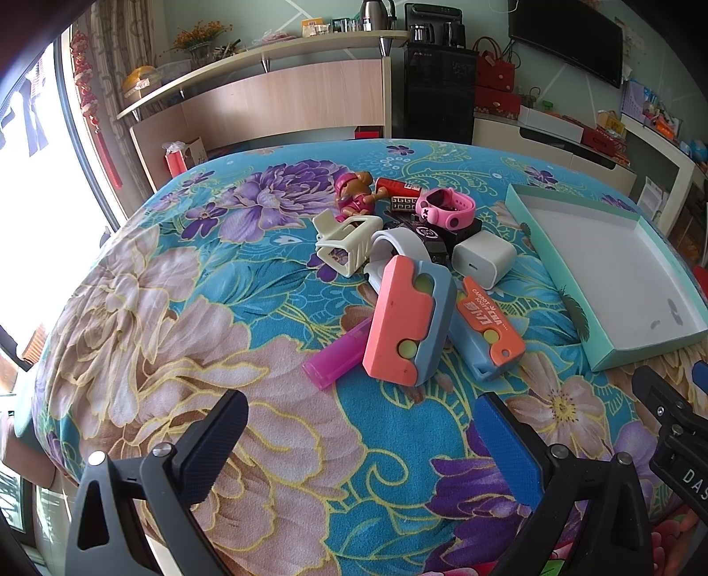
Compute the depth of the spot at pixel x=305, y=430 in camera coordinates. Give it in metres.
0.142 m
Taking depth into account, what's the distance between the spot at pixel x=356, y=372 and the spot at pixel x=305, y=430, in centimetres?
4.7 cm
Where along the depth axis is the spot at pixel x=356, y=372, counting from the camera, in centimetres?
16.4 cm
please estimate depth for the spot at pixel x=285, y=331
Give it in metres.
0.183 m
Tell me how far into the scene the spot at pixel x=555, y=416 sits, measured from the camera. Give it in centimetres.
13.1 cm
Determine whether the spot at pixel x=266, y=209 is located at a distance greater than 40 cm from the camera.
no
